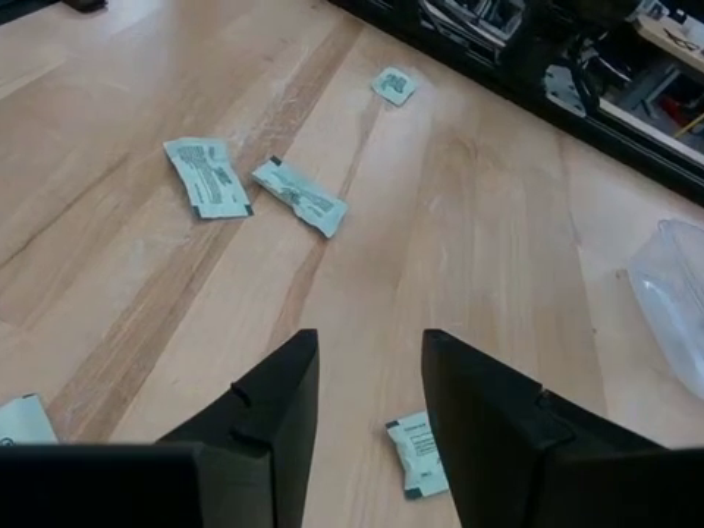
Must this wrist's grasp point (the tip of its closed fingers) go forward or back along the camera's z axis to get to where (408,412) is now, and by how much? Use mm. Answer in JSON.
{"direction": "forward", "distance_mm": 114}

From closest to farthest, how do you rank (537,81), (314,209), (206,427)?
(206,427) → (314,209) → (537,81)

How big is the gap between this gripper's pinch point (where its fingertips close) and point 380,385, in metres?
0.124

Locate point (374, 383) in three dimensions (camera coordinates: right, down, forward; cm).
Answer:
(1.0, 5.7, 22.6)

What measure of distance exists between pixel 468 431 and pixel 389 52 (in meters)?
0.475

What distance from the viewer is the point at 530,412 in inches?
2.69

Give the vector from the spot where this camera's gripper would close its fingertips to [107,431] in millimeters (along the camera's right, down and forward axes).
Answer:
(-91, 41, 54)

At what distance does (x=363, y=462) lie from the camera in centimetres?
19.8

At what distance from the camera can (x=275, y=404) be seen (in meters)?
0.068

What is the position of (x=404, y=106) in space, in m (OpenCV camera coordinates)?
(0.045, -0.139, 0.423)

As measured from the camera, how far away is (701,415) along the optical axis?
31.8 centimetres

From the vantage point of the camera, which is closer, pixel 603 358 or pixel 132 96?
pixel 132 96

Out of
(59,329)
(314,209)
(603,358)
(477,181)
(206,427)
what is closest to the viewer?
(206,427)

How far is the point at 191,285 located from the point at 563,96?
48.8 centimetres

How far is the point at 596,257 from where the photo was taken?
1.291ft

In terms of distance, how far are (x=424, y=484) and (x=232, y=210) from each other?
16.4 cm

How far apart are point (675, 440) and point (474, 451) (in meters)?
0.284

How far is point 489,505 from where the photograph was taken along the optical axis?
0.243ft

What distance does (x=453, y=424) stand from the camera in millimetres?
87

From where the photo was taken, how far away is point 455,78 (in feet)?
1.686

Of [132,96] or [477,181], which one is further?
[477,181]

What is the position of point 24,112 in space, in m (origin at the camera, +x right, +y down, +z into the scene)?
(-0.172, -0.080, 0.237)

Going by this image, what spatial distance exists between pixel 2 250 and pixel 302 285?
0.134 m

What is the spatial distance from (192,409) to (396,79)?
1.194 ft

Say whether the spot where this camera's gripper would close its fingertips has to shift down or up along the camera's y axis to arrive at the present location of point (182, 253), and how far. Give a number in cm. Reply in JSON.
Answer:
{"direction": "up", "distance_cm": 2.4}

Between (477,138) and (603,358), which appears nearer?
(603,358)

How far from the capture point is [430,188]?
0.355 meters
